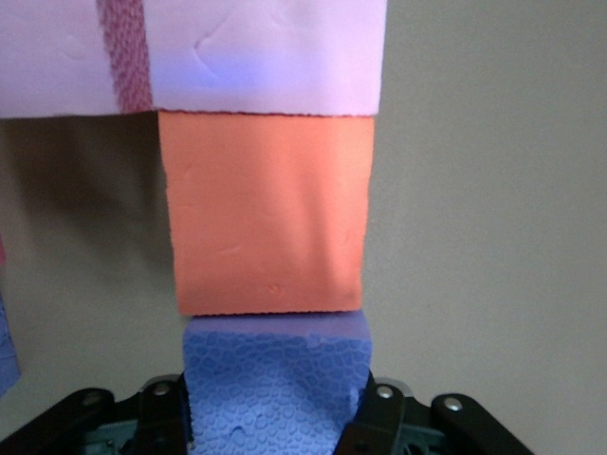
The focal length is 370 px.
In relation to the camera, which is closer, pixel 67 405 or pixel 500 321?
pixel 67 405

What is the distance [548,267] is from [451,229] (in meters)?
0.063

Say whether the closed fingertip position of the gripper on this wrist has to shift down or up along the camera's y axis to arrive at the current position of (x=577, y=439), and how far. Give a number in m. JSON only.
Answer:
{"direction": "down", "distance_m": 0.077}

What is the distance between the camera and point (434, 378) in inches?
8.38

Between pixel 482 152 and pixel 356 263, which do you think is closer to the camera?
pixel 356 263

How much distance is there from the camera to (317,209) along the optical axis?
0.106 metres

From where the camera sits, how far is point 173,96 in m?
0.093

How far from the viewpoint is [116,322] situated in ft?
0.581

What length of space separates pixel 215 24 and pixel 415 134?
10.3cm

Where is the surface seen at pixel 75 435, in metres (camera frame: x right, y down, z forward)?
(-0.061, 0.054, 0.096)

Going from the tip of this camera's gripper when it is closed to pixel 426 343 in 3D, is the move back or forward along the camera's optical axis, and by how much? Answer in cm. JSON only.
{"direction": "forward", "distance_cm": 3.9}

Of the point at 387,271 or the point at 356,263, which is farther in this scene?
the point at 387,271

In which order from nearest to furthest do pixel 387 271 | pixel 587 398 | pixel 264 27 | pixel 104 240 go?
pixel 264 27 → pixel 104 240 → pixel 387 271 → pixel 587 398

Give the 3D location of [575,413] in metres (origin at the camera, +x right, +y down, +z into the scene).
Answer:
(0.174, 0.118, 0.236)

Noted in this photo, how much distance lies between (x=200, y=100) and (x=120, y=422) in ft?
0.309

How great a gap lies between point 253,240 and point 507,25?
5.52 inches

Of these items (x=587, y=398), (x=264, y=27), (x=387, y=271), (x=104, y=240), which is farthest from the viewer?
(x=587, y=398)

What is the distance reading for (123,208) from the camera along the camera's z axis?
0.522 feet

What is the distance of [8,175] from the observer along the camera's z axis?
0.489ft

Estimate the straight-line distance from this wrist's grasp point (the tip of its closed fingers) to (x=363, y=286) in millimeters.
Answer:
57

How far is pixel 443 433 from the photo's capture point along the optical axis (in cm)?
10.2

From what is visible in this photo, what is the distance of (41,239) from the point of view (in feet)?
0.523

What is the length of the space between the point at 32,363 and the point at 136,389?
5.0 centimetres

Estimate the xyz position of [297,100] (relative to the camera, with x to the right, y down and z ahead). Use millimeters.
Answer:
(-2, -35, 97)

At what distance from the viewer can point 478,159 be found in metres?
0.170

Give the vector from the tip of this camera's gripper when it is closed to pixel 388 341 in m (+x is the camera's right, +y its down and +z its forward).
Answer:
(0.055, -0.002, 0.035)

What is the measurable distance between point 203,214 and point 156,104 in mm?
31
